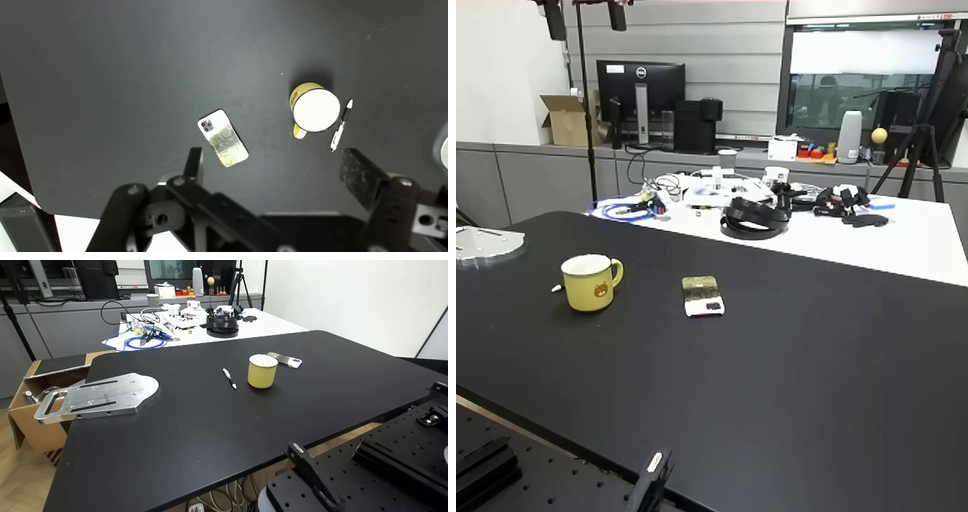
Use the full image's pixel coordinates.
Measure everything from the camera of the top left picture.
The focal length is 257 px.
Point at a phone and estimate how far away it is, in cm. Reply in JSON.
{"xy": [224, 138], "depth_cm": 65.7}
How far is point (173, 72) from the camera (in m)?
0.609
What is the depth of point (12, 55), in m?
0.621
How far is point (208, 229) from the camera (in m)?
0.096
